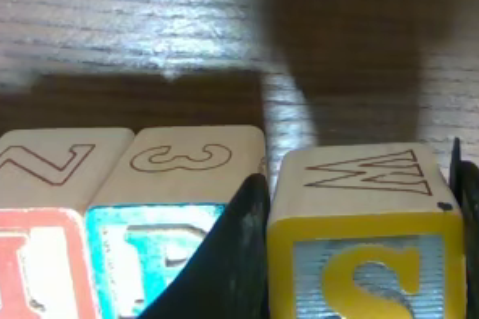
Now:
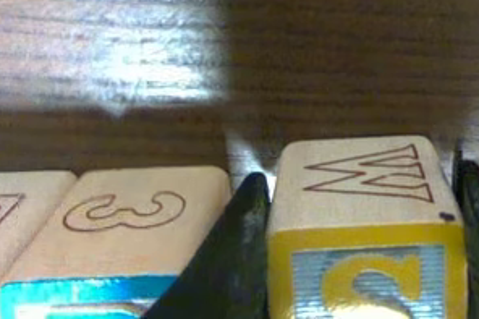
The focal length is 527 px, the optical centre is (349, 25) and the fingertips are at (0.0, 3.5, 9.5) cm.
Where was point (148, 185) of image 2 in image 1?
[197, 139]
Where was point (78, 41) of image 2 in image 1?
[118, 15]
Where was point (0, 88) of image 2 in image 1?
[50, 55]
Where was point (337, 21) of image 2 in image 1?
[341, 5]
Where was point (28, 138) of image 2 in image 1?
[76, 99]
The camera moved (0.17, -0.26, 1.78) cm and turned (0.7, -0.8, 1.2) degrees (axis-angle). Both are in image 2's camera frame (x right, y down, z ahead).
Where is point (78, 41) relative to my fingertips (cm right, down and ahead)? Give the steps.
Match in image 1: (118, 15)
Lens distortion: small
Corrected for the turn = (118, 15) rotated by (-0.7, 0.8, -1.2) degrees = (127, 26)
Parallax in x = 127 - 78 = 49 px
Pixels from centre = 127 - 349 = -222 px
Depth = (focal length * move right - pixels from centre * move ahead) / parallax = (527 * 0.17 - (-222) * 1.78) / 49 = (89.59 - (-395.16)) / 49 = 484.75 / 49 = 9.9 cm
Right of the camera = (x - centre x) * depth / focal length = (78 - 349) * 9.9 / 527 = -5.1 cm
Down from the camera = (y - centre y) * depth / focal length = (41 - 25) * 9.9 / 527 = 0.3 cm
From the fingertips = (right, down, depth) - fingertips = (-5.1, 0.3, 9.9) - (0.0, 3.5, 9.5) = (-5.1, -3.2, 0.4) cm
If I closed now, would that point be between the fingertips? no
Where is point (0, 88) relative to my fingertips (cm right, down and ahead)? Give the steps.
Match in image 1: (50, 55)
Lens distortion: small
Corrected for the turn = (50, 55) rotated by (-0.7, 0.8, -1.2) degrees = (60, 67)
Parallax in x = 60 - 0 = 60 px
Pixels from centre = 60 - 349 = -289 px
Depth = (focal length * move right - pixels from centre * move ahead) / parallax = (527 * 0.17 - (-289) * 1.78) / 60 = (89.59 - (-514.42)) / 60 = 604.01 / 60 = 10.1 cm
Right of the camera = (x - centre x) * depth / focal length = (0 - 349) * 10.1 / 527 = -6.7 cm
Down from the camera = (y - centre y) * depth / focal length = (88 - 25) * 10.1 / 527 = 1.2 cm
From the fingertips = (right, down, depth) - fingertips = (-6.7, 1.2, 10.1) - (0.0, 3.5, 9.5) = (-6.7, -2.3, 0.6) cm
If I closed now, would that point be between the fingertips? no
